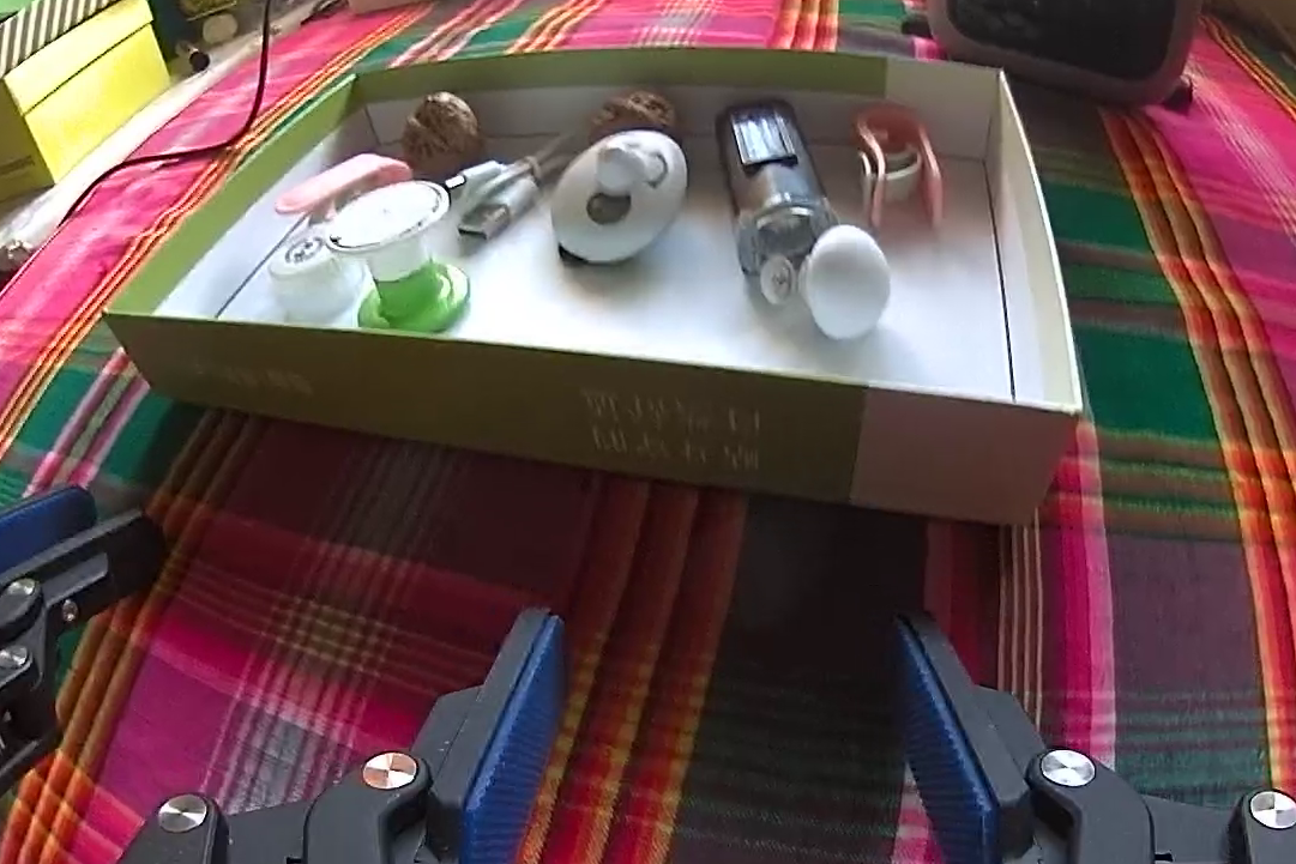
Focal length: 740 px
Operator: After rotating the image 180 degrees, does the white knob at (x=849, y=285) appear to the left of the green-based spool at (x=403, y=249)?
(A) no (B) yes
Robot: (B)
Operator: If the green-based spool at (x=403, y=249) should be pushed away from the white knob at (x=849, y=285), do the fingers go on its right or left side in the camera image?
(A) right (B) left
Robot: (A)
